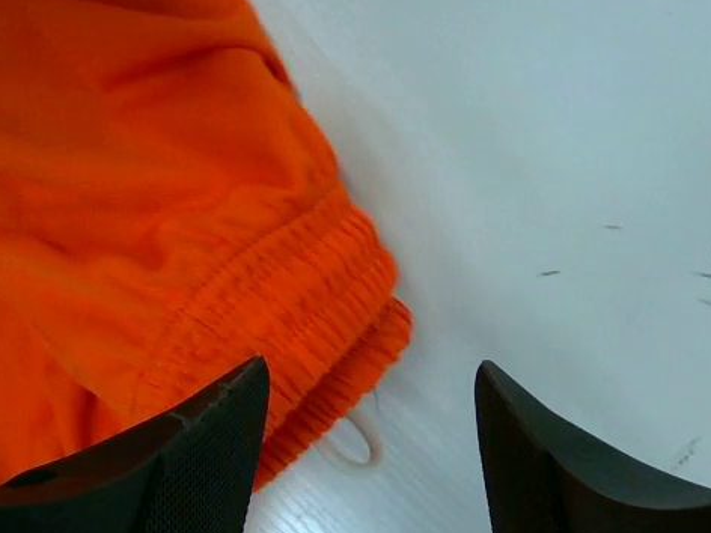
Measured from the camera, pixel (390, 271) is 212 millimetres away.
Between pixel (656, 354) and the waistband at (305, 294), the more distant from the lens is pixel (656, 354).
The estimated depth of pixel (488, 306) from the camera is 270 millimetres.
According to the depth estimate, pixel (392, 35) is 254 millimetres from the camera.
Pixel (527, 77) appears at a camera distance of 260 millimetres.
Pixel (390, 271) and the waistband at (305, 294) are 35 millimetres apart.
